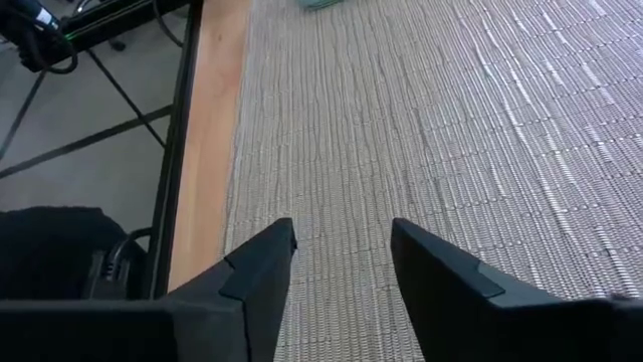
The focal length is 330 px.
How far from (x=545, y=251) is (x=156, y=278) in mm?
221

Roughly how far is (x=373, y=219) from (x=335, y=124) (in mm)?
82

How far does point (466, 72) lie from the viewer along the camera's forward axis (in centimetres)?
21.7

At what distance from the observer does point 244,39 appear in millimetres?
332

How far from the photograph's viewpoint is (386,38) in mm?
260

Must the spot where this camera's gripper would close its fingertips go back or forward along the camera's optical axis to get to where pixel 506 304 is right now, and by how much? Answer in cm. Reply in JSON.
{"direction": "back", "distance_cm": 5.2}

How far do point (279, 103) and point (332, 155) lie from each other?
0.076 m

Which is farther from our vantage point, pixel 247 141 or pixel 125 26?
pixel 125 26

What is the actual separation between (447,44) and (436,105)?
5.7cm

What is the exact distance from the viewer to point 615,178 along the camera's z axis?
6.10 inches

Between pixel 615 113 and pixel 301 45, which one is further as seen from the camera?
pixel 301 45

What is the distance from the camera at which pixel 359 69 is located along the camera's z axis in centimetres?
25.4

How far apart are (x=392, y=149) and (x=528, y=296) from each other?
0.152 m

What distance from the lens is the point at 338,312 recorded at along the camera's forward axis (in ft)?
0.540

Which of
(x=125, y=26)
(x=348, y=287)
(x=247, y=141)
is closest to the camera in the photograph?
(x=348, y=287)

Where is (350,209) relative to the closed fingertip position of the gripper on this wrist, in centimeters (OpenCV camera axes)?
(0.6, -0.2, 8.3)

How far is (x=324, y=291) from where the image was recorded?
17.2 centimetres

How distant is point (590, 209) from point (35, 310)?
0.196 metres

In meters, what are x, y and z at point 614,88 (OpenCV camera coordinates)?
(0.161, -0.051, 0.178)

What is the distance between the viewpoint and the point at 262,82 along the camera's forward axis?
0.940ft

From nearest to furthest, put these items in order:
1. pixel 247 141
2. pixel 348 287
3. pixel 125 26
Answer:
pixel 348 287, pixel 247 141, pixel 125 26

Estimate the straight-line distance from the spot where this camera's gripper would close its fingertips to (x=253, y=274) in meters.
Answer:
0.048

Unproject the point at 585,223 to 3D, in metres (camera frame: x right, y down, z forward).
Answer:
(0.122, 0.019, 0.149)

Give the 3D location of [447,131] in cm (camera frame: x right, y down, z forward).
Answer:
(7.7, -3.1, 20.0)

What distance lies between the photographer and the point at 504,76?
0.205 m

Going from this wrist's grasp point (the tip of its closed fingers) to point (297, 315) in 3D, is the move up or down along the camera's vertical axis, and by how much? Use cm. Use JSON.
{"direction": "down", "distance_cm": 5.1}
